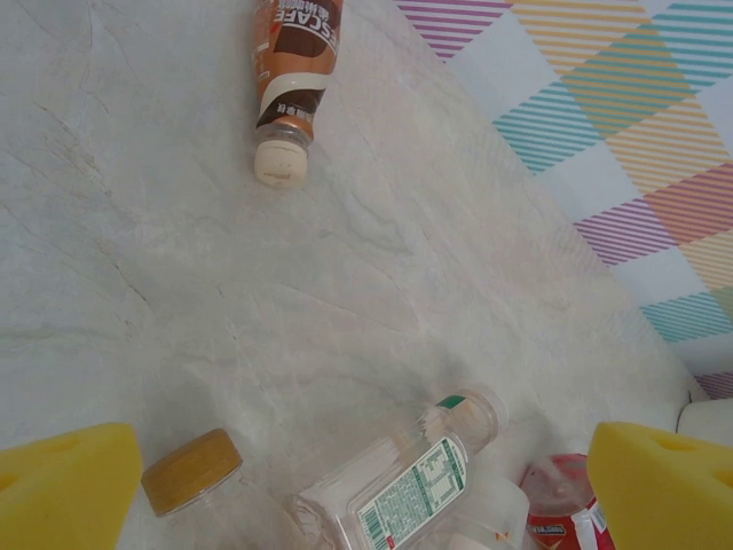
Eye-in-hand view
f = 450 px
Find the depth of the spot at (170,88). Report lengths in centimetres. 27.1 cm
Can you tell how far the spot at (209,386) is from the camera in centimetres? 23.7 cm
If you measured straight from the spot at (170,88) to the brown-labelled bottle near (296,69) with a ruler, what would you get in centimetres? 7.7 cm
What depth does the camera see the brown-labelled bottle near (296,69) at in centimetres? 27.8 cm
Compute the depth of the spot at (84,45) in camera coordinates. Report lengths in centimetres. 24.6 cm
distance from camera to the spot at (273,387) in centimetres? 25.9 cm
How far away does the spot at (205,262) sit from the point where this was shot in centimetres? 25.5 cm
Is the spot at (348,101) in front of the spot at (299,458), as seen from the camera? (Y/N) N
